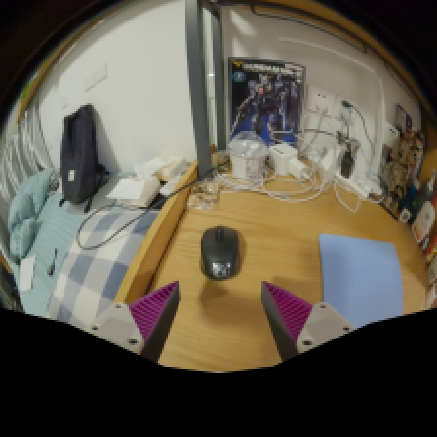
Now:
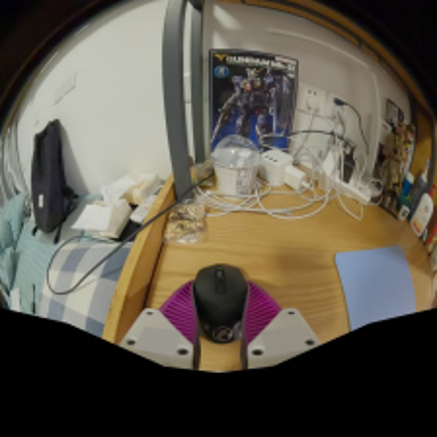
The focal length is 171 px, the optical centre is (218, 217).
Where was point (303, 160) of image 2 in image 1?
[311, 155]
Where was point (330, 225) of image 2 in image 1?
[322, 211]
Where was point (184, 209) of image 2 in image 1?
[203, 185]
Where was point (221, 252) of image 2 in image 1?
[227, 219]
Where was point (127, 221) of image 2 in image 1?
[157, 194]
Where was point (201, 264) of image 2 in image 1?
[211, 225]
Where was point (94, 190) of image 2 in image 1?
[127, 167]
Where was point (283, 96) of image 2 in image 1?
[291, 99]
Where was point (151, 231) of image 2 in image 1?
[176, 199]
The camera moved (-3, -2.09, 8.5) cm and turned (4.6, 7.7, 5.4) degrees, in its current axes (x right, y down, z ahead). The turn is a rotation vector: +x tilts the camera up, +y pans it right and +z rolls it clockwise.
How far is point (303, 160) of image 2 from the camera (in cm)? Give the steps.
In image 1: (311, 155)
Lens distortion: too large to triangulate
Estimated depth ≈ 43.5 cm
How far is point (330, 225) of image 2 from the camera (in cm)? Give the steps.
In image 1: (322, 211)
Lens distortion: too large to triangulate
Estimated depth ≈ 27.5 cm
